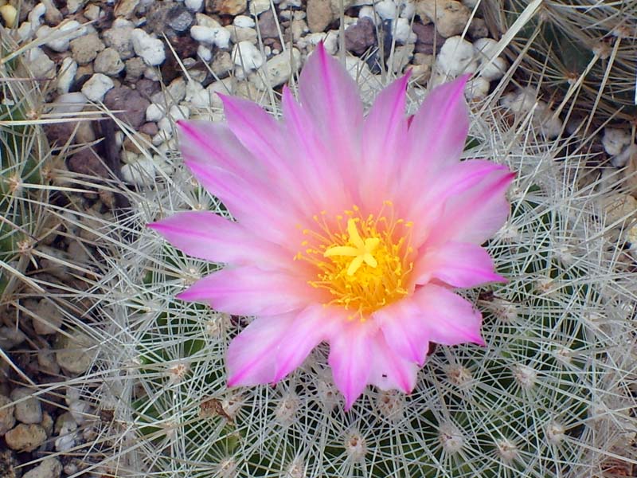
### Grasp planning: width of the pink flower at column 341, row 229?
0.04 m

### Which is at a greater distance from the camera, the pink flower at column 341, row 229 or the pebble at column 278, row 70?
the pebble

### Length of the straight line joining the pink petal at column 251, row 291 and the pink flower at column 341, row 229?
0.02 m

